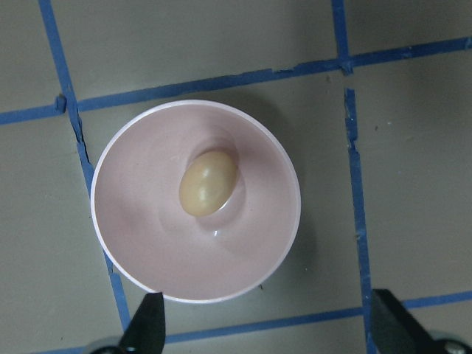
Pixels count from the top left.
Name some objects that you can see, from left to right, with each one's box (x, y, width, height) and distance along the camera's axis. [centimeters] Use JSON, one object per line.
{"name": "pink bowl", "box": [91, 100, 210, 202], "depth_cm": 28.6}
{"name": "brown egg", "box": [179, 151, 58, 66], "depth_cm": 27.6}

